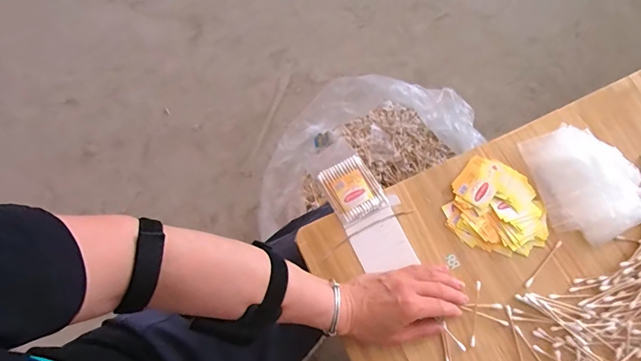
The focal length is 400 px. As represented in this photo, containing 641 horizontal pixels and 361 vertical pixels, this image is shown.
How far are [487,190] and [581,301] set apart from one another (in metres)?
0.16

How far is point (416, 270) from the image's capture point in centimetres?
43.4

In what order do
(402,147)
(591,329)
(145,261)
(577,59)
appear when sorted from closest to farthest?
(145,261) < (591,329) < (402,147) < (577,59)

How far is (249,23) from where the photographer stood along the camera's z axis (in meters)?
1.49

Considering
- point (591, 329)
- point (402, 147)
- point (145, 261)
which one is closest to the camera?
point (145, 261)

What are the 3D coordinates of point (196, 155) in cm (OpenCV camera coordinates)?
(-35.9, -7.2, 120.6)

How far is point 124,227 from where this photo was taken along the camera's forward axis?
0.29 m

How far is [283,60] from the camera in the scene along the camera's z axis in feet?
4.34

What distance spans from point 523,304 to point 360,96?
1.988ft

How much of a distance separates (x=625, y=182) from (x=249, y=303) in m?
0.45

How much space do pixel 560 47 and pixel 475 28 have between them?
259mm

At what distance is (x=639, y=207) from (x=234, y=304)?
1.488 feet

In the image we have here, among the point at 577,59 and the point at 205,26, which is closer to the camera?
the point at 577,59

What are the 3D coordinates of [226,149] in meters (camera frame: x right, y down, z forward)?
(-0.274, -0.091, 1.212)

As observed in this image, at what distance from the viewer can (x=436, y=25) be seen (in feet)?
4.14

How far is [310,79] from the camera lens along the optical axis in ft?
4.11

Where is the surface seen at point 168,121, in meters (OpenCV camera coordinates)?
(-0.465, -0.179, 1.285)

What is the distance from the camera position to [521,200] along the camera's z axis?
466 mm

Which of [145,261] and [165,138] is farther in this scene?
[165,138]

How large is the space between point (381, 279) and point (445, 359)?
0.375 ft

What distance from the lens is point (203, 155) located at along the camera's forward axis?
120.1 cm

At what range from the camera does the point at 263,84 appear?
4.265 ft
